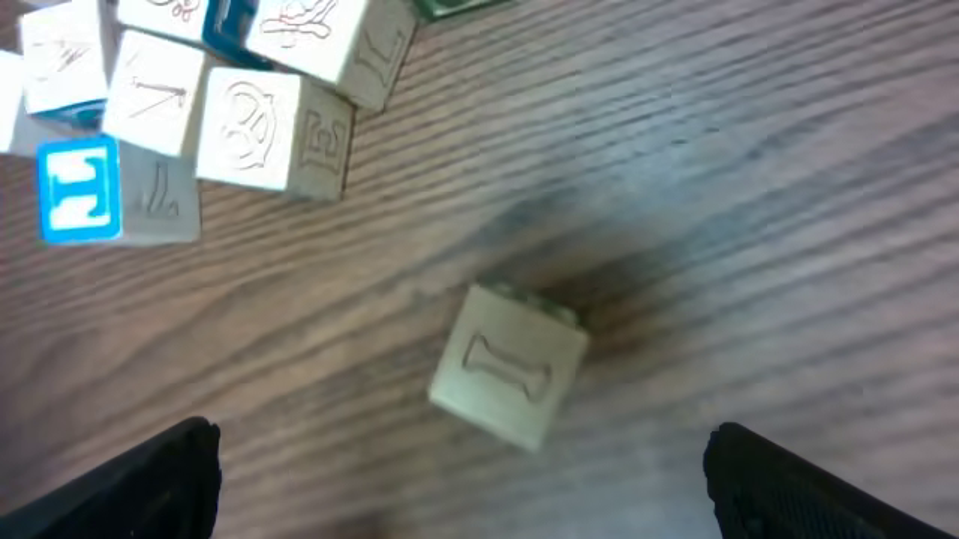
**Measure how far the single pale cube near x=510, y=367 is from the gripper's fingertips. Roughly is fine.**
approx 2 cm

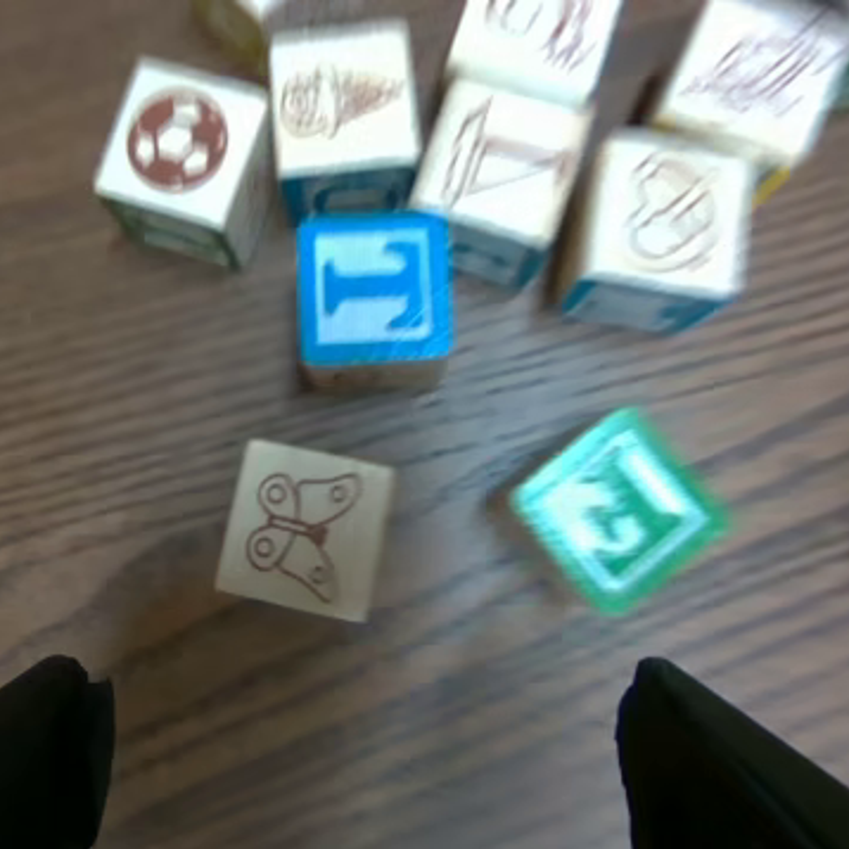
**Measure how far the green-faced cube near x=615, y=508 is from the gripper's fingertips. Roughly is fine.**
approx 8 cm

